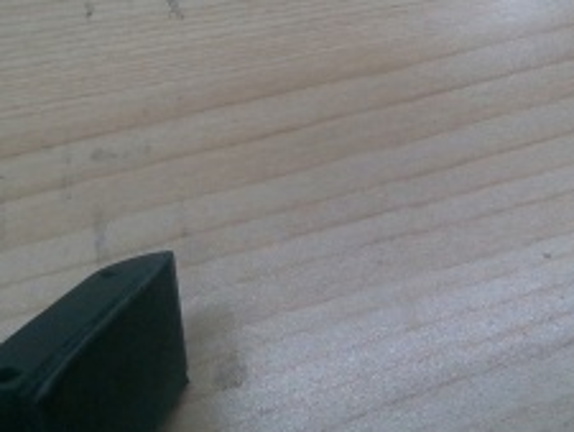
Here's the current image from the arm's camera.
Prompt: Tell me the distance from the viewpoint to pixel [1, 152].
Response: Approximately 13.2 centimeters.

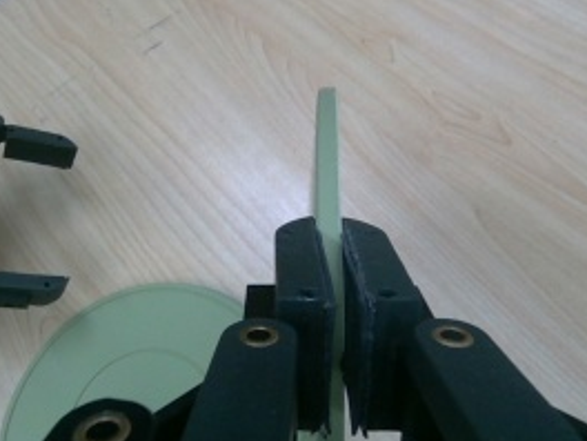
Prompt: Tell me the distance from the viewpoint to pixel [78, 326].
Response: Approximately 26.9 centimeters.

